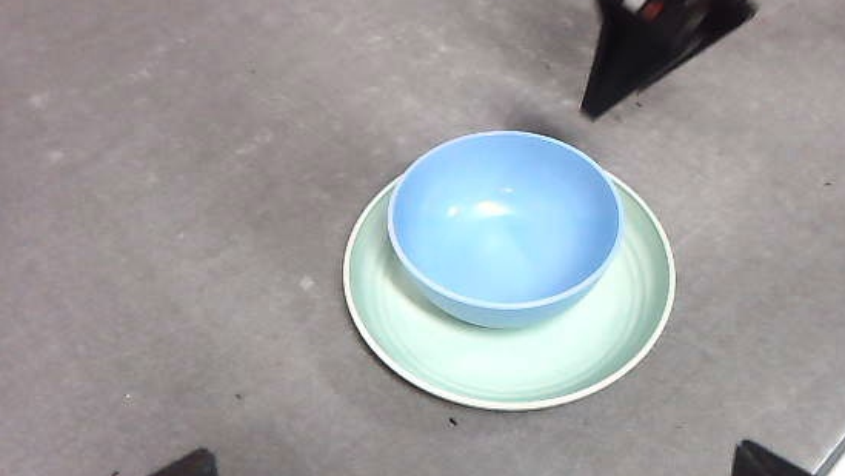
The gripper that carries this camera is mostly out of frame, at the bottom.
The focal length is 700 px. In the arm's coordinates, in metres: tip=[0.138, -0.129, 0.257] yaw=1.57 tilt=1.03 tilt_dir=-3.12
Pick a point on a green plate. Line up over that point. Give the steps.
Green plate: at (550, 364)
Where the gripper would land: below the picture
Error right in the picture ≈ 0.031 m
Error up in the picture ≈ 0.169 m
Picture right, in the arm's axes = (cos(yaw), sin(yaw)) = (cos(1.57), sin(1.57)) = (0.001, 1.000)
Picture up, in the arm's axes = (-sin(yaw), cos(yaw)) = (-1.000, 0.001)
Move = error right × picture right + error up × picture up = 0.031 × (0.001, 1.000) + 0.169 × (-1.000, 0.001) = (-0.169, 0.031) m
Goal = tip + move = (0.138, -0.129) + (-0.169, 0.031) = (-0.031, -0.098) m
Distance to move = √((-0.169)² + 0.031²) = 0.172 m
Lined up to begin with (within 0.02 m)? 0.172 ≥ 0.02, so no
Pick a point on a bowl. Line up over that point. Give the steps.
Bowl: at (505, 219)
Where the gripper would land: below the picture
Error right in the picture ≈ 0.008 m
Error up in the picture ≈ 0.278 m
Picture right, in the arm's axes = (cos(yaw), sin(yaw)) = (cos(1.57), sin(1.57)) = (0.001, 1.000)
Picture up, in the arm's axes = (-sin(yaw), cos(yaw)) = (-1.000, 0.001)
Move = error right × picture right + error up × picture up = 0.008 × (0.001, 1.000) + 0.278 × (-1.000, 0.001) = (-0.278, 0.008) m
Goal = tip + move = (0.138, -0.129) + (-0.278, 0.008) = (-0.140, -0.121) m
Distance to move = √((-0.278)² + 0.008²) = 0.278 m
Lined up to begin with (within 0.02 m)? 0.278 ≥ 0.02, so no
